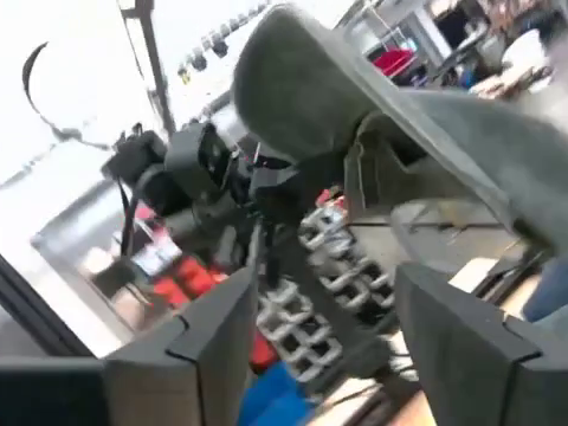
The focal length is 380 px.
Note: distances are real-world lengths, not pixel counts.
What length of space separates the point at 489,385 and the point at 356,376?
70.1 cm

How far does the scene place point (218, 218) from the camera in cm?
34.3

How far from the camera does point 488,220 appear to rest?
2867 millimetres

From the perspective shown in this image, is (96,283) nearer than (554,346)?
No

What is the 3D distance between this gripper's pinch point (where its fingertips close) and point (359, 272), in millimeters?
2382

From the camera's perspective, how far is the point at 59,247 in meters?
5.158

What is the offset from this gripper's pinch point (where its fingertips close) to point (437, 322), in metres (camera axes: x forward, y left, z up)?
(-0.028, -0.021, -0.004)

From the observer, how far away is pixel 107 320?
17.475 feet

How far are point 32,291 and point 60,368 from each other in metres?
0.655

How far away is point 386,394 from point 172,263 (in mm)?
2205

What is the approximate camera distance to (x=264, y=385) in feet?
8.323

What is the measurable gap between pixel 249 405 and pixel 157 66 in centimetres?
240.1

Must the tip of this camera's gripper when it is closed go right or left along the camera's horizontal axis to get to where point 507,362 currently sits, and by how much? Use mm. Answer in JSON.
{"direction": "right", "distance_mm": 23}

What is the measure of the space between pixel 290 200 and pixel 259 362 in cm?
262.0

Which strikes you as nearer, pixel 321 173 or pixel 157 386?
pixel 157 386

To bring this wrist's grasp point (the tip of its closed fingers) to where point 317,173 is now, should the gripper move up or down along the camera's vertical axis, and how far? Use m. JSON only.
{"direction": "up", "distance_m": 0.051}

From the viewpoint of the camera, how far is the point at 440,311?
3.11 inches

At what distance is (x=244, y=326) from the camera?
0.085 m

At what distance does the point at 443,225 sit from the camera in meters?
3.289

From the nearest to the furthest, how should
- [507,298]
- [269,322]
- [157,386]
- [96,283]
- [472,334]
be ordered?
[157,386], [472,334], [507,298], [269,322], [96,283]

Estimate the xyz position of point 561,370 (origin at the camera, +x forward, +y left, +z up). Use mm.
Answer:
(51, -37, -21)

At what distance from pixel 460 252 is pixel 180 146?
2.791 metres

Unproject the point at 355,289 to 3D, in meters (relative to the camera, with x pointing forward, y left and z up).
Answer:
(2.407, -0.452, -0.481)

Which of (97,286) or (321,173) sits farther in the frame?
(97,286)

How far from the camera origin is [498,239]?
2.557 metres

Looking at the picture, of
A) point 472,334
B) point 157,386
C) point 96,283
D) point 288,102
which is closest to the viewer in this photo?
point 157,386

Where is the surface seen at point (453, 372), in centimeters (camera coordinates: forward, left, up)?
(7.5, -3.4, -3.2)
